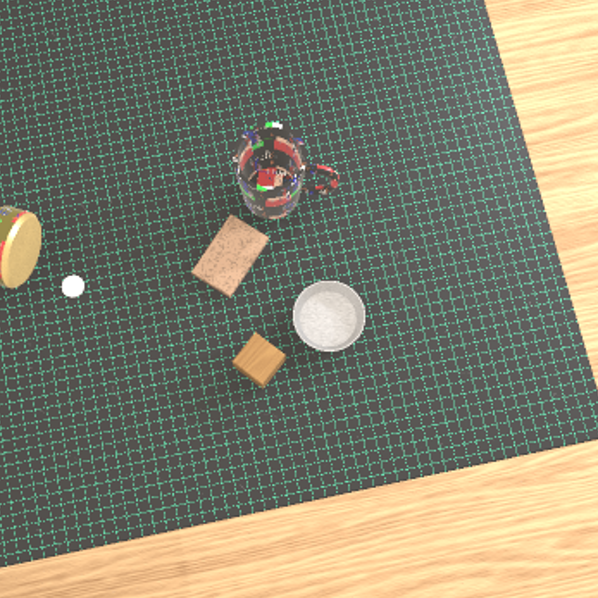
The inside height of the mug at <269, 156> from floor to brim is 9 cm.
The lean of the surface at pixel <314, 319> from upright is 90 deg.
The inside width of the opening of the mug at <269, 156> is 7 cm.
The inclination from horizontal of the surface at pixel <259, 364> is 0 deg.
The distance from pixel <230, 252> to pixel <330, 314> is 13 cm.
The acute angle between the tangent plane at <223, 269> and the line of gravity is 90 deg.
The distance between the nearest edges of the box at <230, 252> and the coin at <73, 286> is 12 cm.
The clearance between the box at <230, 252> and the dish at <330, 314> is 7 cm.
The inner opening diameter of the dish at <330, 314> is 8 cm.
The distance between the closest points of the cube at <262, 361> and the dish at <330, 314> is 3 cm.
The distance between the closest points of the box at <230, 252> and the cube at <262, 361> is 6 cm.
